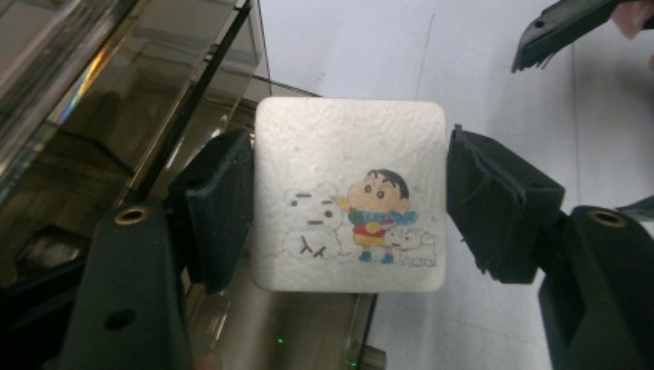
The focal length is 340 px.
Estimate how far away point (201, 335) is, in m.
0.135
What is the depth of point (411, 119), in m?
0.094
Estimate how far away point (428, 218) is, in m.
0.091
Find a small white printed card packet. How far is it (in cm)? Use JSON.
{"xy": [350, 216], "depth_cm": 9.0}
